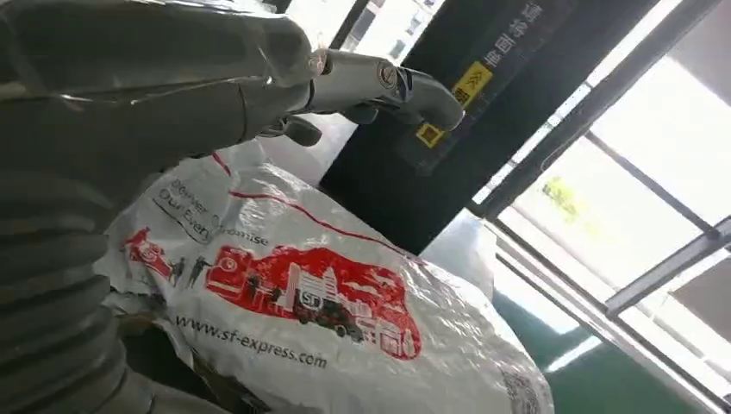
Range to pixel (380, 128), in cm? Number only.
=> 42.7
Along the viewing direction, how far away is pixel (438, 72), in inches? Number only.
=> 15.4
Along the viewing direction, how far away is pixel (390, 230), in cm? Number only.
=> 45.3
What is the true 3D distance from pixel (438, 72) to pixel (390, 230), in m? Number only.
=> 0.189
